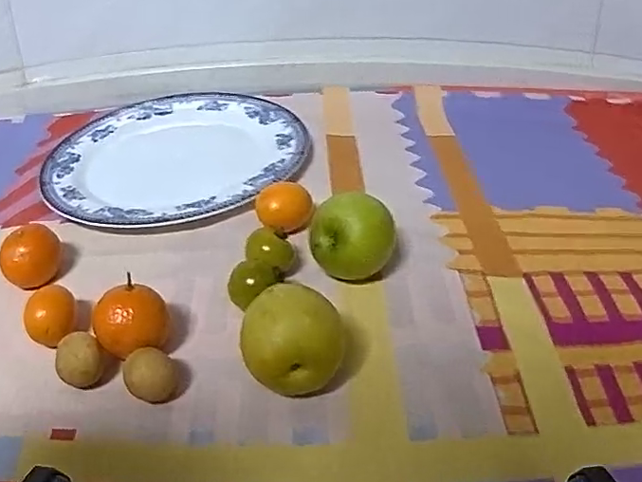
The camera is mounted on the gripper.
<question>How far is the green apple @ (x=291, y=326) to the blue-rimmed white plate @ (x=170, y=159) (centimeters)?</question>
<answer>26.4 cm</answer>
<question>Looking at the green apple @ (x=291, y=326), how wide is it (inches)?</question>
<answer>1.9 in</answer>
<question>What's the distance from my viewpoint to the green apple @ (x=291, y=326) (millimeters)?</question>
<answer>255 mm</answer>
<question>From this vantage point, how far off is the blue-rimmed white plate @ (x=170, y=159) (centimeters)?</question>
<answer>46.1 cm</answer>
